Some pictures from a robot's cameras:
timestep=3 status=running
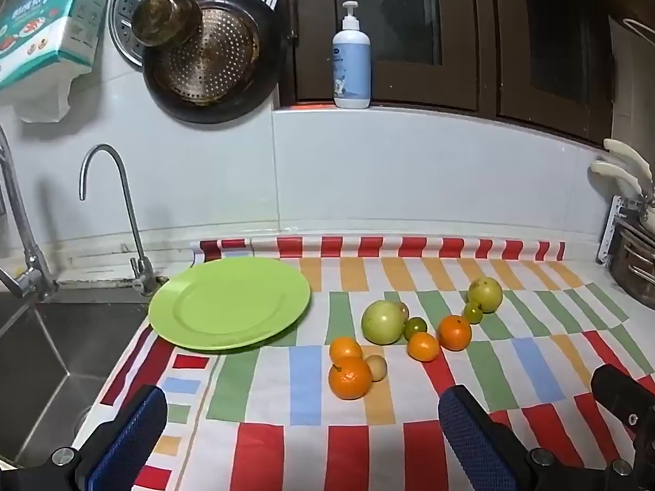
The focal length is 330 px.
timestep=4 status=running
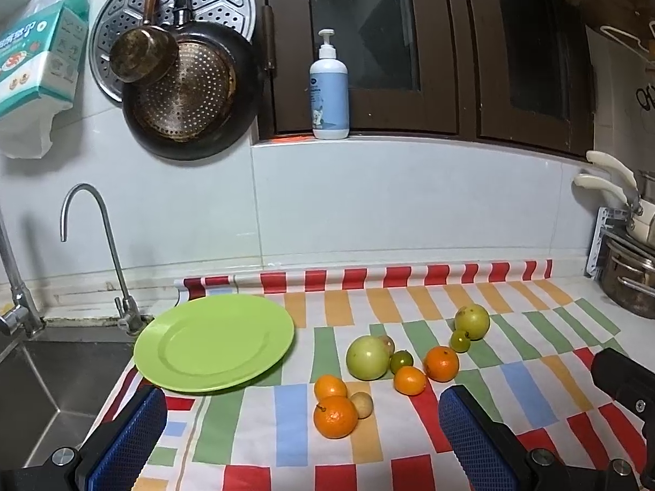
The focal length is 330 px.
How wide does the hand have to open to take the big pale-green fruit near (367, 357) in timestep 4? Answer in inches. roughly 2.0 in
